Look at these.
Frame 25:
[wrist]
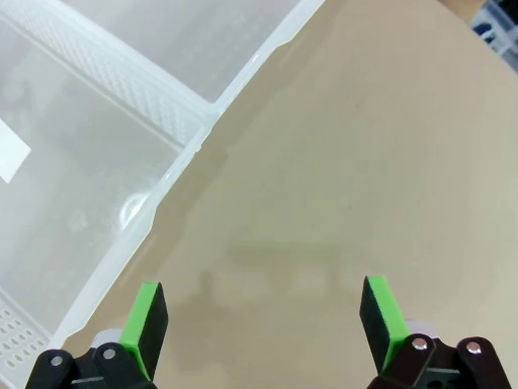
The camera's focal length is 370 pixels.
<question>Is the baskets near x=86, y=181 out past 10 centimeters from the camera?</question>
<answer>Yes</answer>
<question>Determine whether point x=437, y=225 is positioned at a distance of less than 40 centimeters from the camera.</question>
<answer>Yes</answer>
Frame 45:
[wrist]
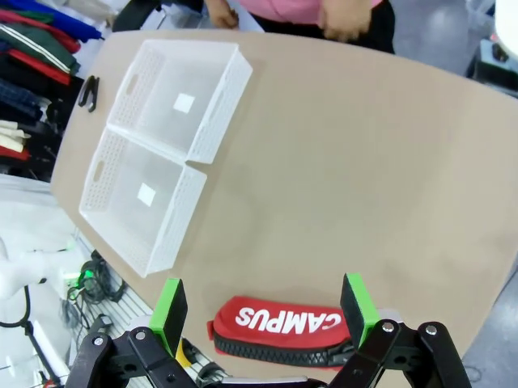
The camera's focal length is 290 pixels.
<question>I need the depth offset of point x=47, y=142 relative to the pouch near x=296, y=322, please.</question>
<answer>208.4 centimeters</answer>
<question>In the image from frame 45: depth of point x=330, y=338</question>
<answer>31.4 centimeters</answer>
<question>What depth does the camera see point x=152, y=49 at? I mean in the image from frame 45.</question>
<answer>58.1 centimeters</answer>
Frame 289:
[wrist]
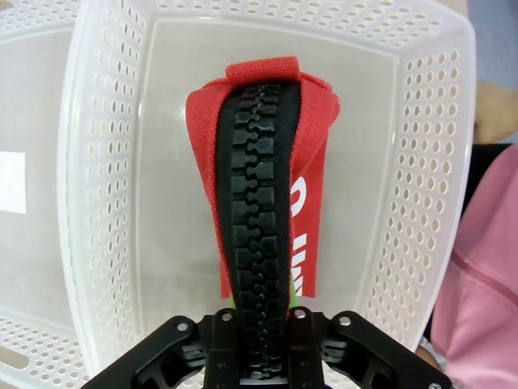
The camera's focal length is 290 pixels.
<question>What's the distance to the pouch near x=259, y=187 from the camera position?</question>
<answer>8.2 centimeters</answer>
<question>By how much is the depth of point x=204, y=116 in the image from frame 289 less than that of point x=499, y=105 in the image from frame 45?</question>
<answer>20.8 centimeters</answer>
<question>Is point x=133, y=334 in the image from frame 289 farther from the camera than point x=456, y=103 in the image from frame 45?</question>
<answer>No</answer>
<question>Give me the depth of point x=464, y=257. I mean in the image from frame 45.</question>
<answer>31.4 centimeters</answer>
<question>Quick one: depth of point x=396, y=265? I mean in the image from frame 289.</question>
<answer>19.0 centimeters</answer>
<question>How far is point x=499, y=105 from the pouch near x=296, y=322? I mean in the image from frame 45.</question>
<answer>42.6 centimeters</answer>
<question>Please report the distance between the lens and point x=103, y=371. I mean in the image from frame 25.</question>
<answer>8.5 centimeters</answer>
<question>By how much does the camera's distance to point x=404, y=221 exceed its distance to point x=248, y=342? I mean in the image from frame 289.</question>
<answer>9.4 centimeters</answer>
